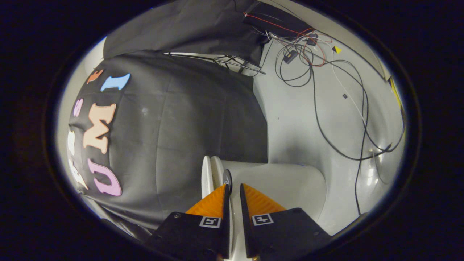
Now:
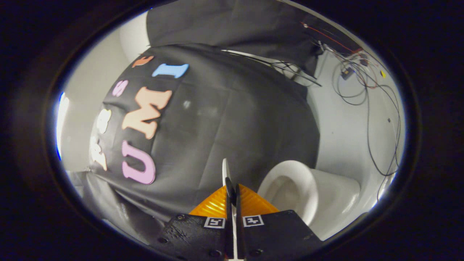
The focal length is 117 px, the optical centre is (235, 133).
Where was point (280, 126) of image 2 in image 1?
[217, 121]
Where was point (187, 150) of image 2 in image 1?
[138, 158]
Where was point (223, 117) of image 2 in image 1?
[160, 121]
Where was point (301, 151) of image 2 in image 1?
[246, 143]
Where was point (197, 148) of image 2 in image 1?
[145, 155]
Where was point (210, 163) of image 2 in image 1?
[158, 167]
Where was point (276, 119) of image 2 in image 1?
[212, 115]
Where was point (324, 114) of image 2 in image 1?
[269, 101]
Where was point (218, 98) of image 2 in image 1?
[154, 104]
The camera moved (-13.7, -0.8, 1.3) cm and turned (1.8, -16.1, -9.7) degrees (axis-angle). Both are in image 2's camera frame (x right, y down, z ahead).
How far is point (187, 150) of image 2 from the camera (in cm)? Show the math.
In image 1: (138, 158)
Lens distortion: too large to triangulate
Depth ≈ 50.2 cm
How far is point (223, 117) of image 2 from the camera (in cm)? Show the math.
In image 1: (160, 121)
Lens distortion: too large to triangulate
Depth ≈ 51.8 cm
